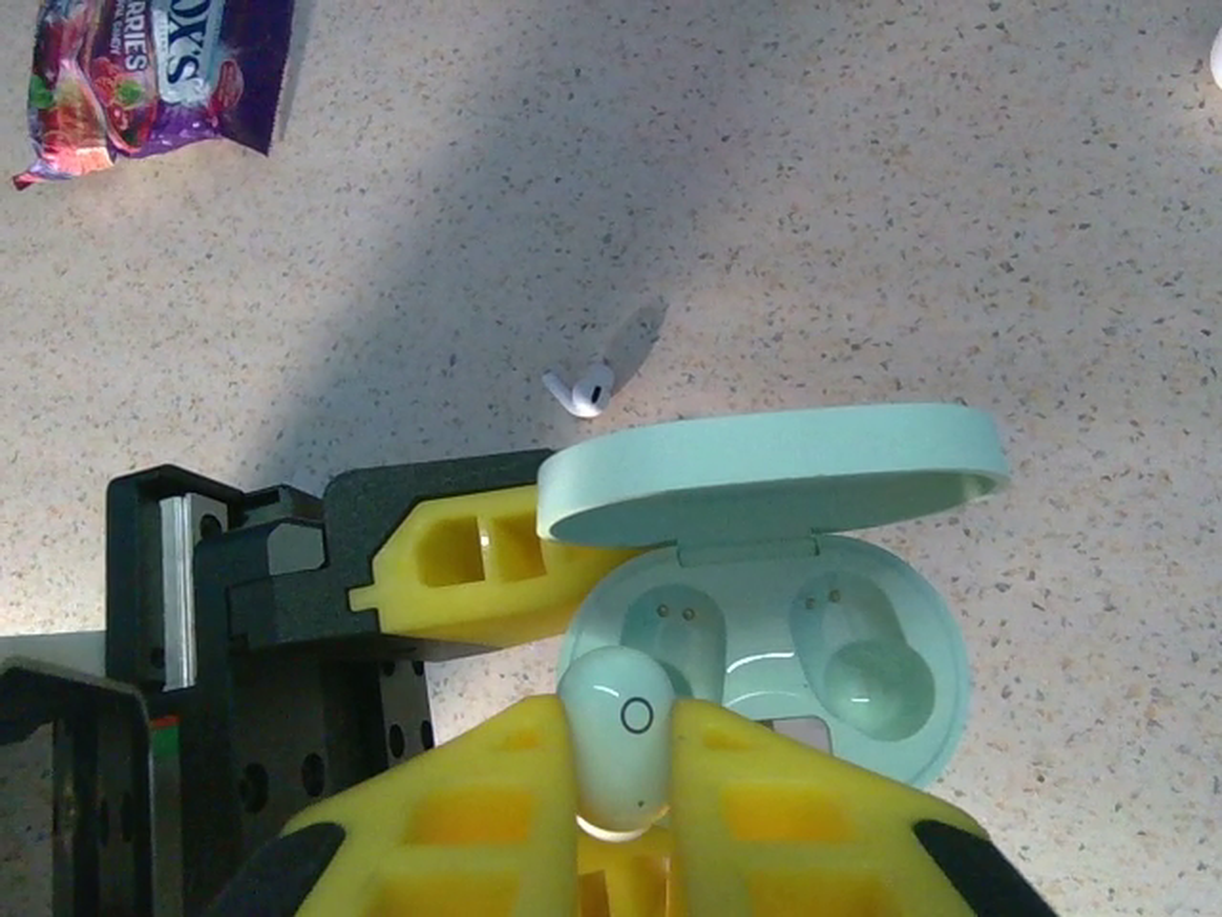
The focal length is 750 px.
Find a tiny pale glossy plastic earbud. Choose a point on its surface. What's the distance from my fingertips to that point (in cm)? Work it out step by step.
Where the fingertips would meet: at (624, 743), depth ≈ 9.3 cm
Tiny pale glossy plastic earbud: at (617, 696), depth ≈ 8.8 cm
Ahead = object depth - fingertip depth = 8.8 - 9.3 = -0.5 cm
Right of the fingertips ≈ -0.1 cm
Down from the fingertips ≈ -0.7 cm
Total distance = √(ahead² + right² + down²) = √((-0.5)² + (-0.1)² + (-0.7)²) = 0.9 cm
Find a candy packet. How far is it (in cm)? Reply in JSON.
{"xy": [138, 77], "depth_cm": 37.5}
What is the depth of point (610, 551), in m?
0.117
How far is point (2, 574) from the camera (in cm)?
39.3
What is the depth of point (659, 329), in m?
0.303
